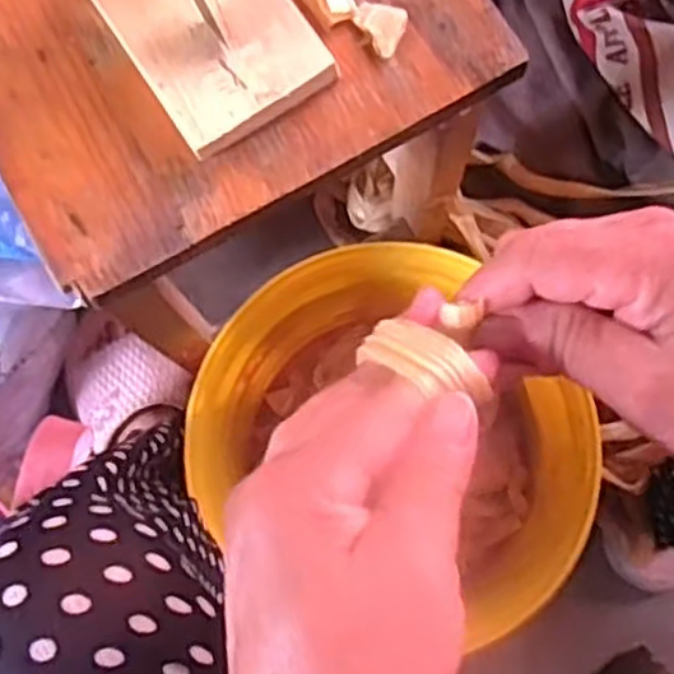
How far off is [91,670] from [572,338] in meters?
0.199

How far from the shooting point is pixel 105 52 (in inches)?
16.17

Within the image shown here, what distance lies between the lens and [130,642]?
1.093 ft

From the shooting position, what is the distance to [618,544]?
739mm

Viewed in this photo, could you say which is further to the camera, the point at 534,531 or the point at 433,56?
the point at 534,531

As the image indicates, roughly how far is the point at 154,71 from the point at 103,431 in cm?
39.5

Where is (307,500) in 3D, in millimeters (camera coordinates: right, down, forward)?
(-8, 42, 245)

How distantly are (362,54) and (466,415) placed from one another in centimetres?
21.1

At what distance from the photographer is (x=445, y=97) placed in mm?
402

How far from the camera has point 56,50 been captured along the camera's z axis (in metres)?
0.411

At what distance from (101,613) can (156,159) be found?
0.188 metres

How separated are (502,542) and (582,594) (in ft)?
0.389

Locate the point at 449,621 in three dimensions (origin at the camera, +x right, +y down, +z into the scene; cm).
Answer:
(2.8, 7.0, 23.5)

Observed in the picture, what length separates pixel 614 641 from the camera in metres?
0.743

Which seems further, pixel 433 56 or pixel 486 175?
pixel 486 175

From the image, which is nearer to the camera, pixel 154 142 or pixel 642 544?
pixel 154 142

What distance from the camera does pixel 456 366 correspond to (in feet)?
0.901

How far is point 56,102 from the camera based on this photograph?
40.6cm

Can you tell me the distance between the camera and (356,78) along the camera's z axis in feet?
1.330

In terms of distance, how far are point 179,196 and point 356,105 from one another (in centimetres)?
9.1

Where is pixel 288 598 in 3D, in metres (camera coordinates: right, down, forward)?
(-0.012, 0.063, 0.232)
